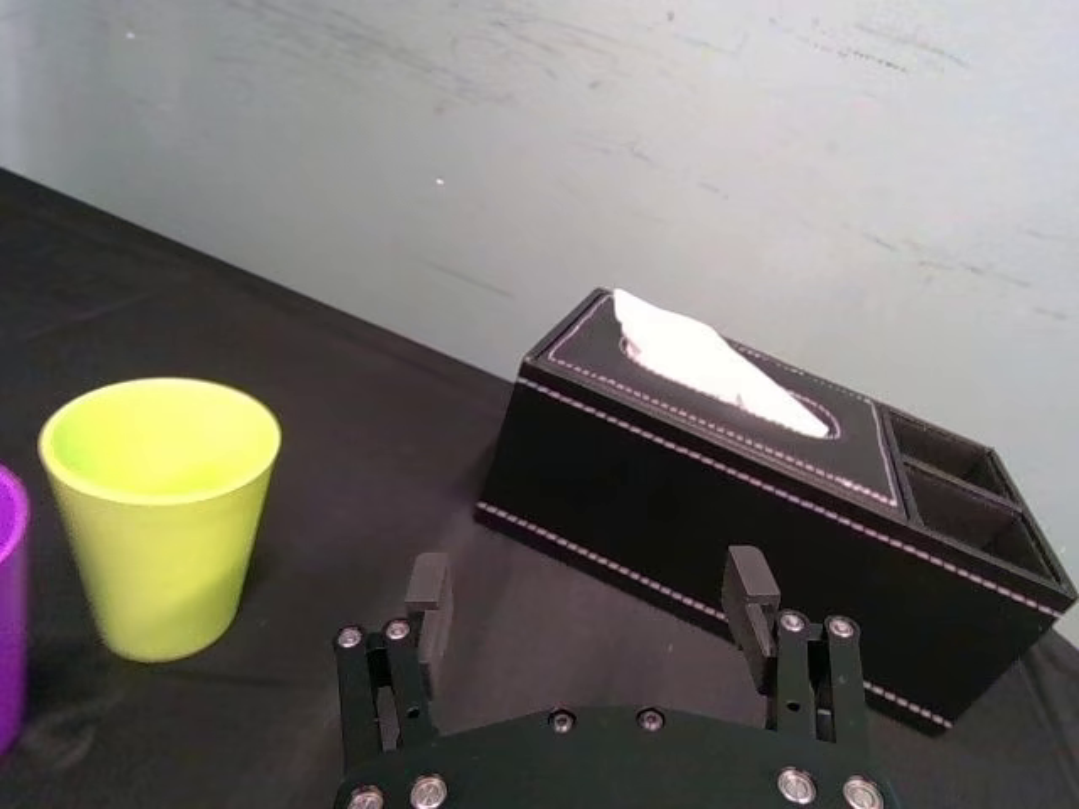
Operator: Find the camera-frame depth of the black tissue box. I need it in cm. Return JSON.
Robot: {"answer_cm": 27.3}
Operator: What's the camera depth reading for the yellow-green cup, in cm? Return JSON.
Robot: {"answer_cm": 17.8}
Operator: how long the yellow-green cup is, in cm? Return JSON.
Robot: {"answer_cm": 9.3}
